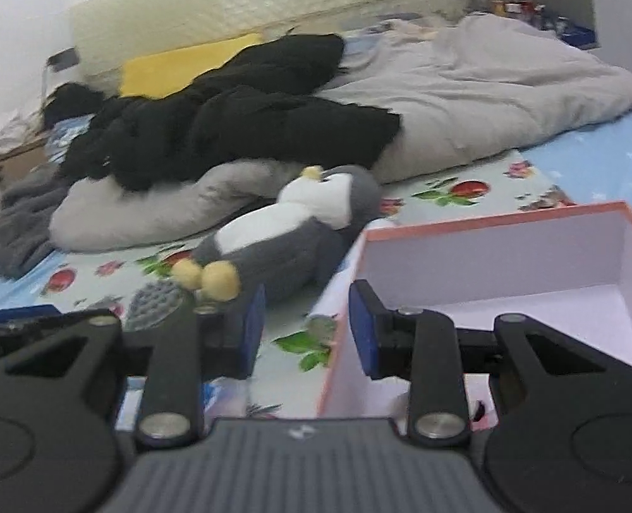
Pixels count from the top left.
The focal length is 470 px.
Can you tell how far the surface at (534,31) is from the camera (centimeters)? 115.4 centimeters
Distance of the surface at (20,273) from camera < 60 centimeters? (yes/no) no
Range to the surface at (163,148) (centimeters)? 85.7 centimeters
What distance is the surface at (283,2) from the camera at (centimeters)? 178.8 centimeters
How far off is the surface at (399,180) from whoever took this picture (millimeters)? 818 millimeters
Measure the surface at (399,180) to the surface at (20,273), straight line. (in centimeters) 78.4 centimeters
